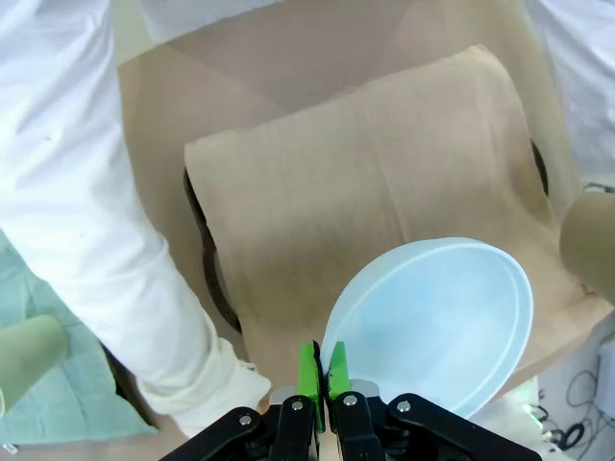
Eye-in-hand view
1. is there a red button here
No.
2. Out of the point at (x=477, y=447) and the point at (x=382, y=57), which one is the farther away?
The point at (x=382, y=57).
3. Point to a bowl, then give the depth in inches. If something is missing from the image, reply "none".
(x=432, y=322), 6 inches
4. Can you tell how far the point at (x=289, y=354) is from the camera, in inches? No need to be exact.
15 inches.
